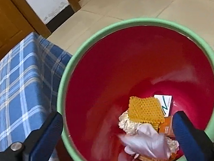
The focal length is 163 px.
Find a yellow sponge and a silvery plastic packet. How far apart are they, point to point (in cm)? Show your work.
Yellow sponge: at (144, 108), depth ≈ 37.5 cm
Silvery plastic packet: at (148, 143), depth ≈ 30.3 cm
Gap in the image plane ≈ 5.7 cm
Depth gap = 37.5 − 30.3 = 7.2 cm
Total distance = √(gap in the image plane² + depth gap²) = √(5.7² + 7.2²) = 9.2 cm
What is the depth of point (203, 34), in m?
0.86
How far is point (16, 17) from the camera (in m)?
1.48
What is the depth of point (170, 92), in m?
0.40
